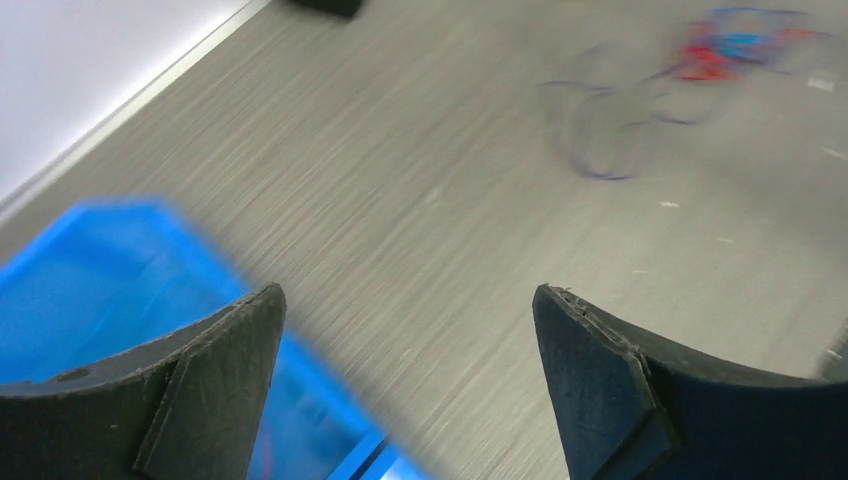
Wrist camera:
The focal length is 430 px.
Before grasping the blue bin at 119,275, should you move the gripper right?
no

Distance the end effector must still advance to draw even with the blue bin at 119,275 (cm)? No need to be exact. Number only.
16

